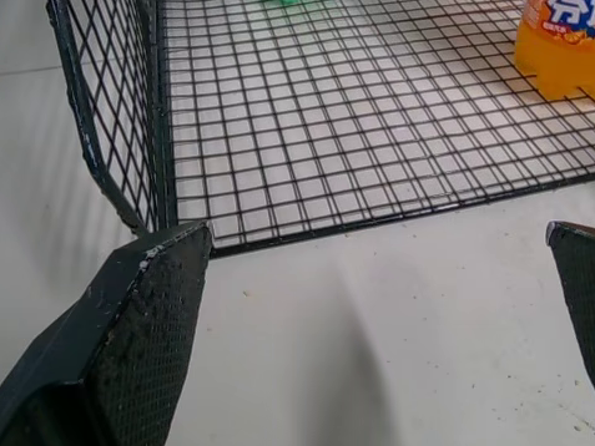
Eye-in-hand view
<question>Can you tell how much farther the camera is from the surface at column 235, row 197 than from the surface at column 130, row 256?</question>
<answer>The distance from the camera to the surface at column 235, row 197 exceeds that to the surface at column 130, row 256 by 13.0 cm.</answer>
<question>Give the depth of the surface at column 260, row 258 relative to the camera.</question>
<answer>The distance between the lens and the surface at column 260, row 258 is 18.5 cm.</answer>
<question>Depth estimate for the surface at column 298, row 388, please.</question>
<answer>The z-distance from the camera to the surface at column 298, row 388 is 15.2 cm.</answer>
<question>What is the depth value of the surface at column 369, row 297?</question>
<answer>The depth of the surface at column 369, row 297 is 17.1 cm.</answer>
<question>I want to know how far the surface at column 115, row 355 is from the camera.</question>
<answer>Measured from the camera, the surface at column 115, row 355 is 6.5 cm away.</answer>
